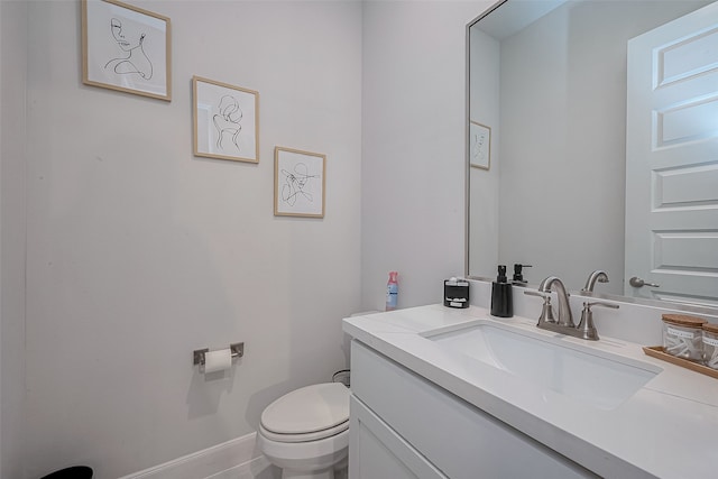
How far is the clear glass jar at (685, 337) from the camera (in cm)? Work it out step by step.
Edge pixels: (683, 314), (683, 358)
Actual size ~ 9.1 cm
Apparent size = 358 - 314 = 44 px
Focal length ~ 280 px
Depth = focal length * actual size / apparent size = 280 * 9.1 / 44 = 57.9 cm
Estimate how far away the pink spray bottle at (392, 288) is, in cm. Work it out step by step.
Edge pixels: (393, 271), (391, 310)
Actual size ~ 19.8 cm
Apparent size = sqrt((393 - 391)**2 + (310 - 271)**2) = 39 px
Depth = focal length * actual size / apparent size = 280 * 19.8 / 39 = 142.2 cm
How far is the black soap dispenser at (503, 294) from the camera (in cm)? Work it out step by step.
Edge pixels: (502, 264), (501, 317)
Actual size ~ 17.6 cm
Apparent size = sqrt((502 - 501)**2 + (317 - 264)**2) = 53 px
Depth = focal length * actual size / apparent size = 280 * 17.6 / 53 = 93.0 cm
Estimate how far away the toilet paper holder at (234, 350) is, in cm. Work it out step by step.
Edge pixels: (193, 358), (244, 349)
Actual size ~ 24.1 cm
Apparent size = sqrt((244 - 193)**2 + (358 - 349)**2) = 52 px
Depth = focal length * actual size / apparent size = 280 * 24.1 / 52 = 129.8 cm
